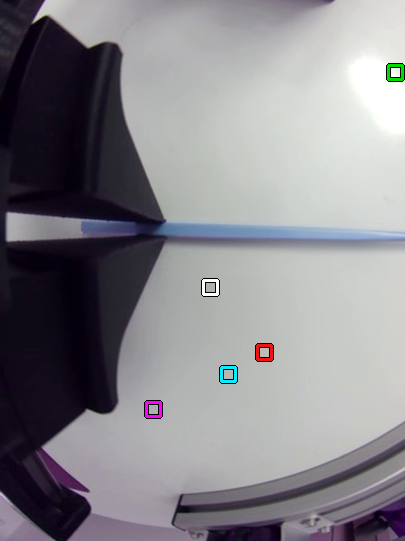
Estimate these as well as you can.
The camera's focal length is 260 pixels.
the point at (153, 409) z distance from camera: 5.8 inches
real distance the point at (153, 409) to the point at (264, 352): 3.3 inches
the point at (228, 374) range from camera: 5.1 inches
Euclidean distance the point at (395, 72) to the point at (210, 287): 6.0 inches
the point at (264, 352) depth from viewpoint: 4.8 inches
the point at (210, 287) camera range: 4.7 inches
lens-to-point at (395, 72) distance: 2.9 inches
